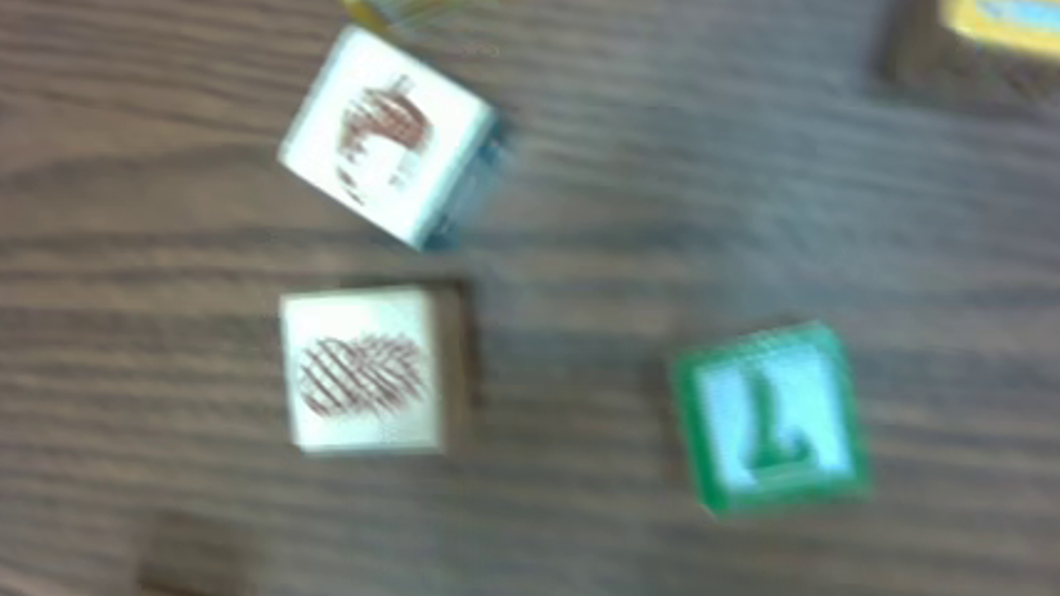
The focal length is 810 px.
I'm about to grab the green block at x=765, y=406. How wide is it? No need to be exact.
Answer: I'd estimate 3 cm.
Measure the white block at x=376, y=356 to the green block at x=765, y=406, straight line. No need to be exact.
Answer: Around 7 cm, point to point.
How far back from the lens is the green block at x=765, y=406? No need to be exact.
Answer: I'd estimate 14 cm.
